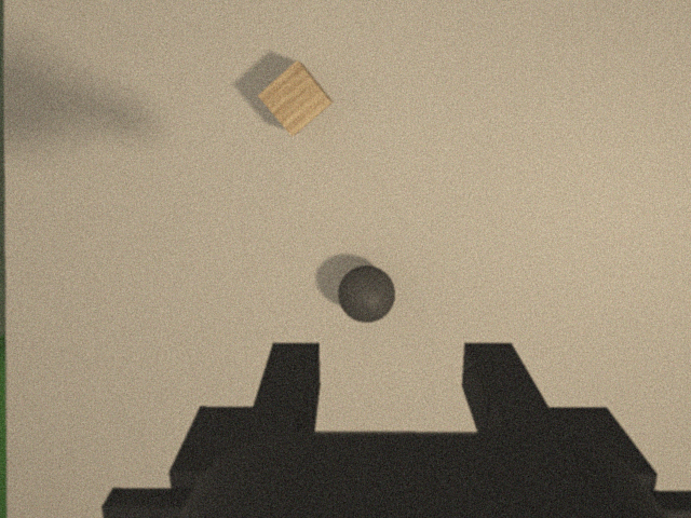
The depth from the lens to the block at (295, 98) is 0.37m.
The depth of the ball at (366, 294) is 0.40m.
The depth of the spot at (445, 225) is 0.43m.
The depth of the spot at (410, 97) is 0.40m.
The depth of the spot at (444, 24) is 0.39m.
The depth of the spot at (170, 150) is 0.42m.
